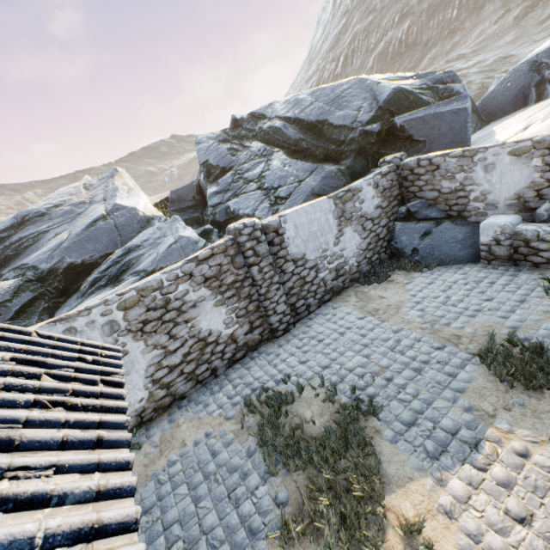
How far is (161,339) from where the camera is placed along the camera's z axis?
238 inches

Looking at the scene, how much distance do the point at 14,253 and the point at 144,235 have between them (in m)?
8.37

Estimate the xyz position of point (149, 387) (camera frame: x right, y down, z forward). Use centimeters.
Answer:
(-277, 248, 609)

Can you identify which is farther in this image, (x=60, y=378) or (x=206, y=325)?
(x=206, y=325)

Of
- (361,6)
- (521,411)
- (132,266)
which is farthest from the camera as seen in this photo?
(361,6)

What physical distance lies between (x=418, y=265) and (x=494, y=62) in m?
40.6

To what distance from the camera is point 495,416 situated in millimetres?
4059

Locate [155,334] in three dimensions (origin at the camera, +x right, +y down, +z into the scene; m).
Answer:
(-2.60, 1.30, 5.97)

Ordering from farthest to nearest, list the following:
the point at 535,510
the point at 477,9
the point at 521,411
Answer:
1. the point at 477,9
2. the point at 521,411
3. the point at 535,510

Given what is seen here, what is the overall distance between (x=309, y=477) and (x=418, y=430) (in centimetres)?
180

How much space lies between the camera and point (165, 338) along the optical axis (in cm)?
609

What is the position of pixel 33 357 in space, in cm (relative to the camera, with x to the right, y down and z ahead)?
(-197, 68, 225)

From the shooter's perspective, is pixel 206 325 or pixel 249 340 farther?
pixel 249 340

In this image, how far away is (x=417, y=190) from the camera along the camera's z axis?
894cm

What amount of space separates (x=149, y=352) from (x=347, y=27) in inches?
4154

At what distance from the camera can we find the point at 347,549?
3.26 meters

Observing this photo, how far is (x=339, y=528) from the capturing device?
3416 mm

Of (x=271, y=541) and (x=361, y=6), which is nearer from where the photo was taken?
(x=271, y=541)

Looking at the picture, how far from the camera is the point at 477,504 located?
3.26m

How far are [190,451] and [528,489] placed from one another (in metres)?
5.04

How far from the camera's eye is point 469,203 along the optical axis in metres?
7.98

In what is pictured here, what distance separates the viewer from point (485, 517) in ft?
10.3

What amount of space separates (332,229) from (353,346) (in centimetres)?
345
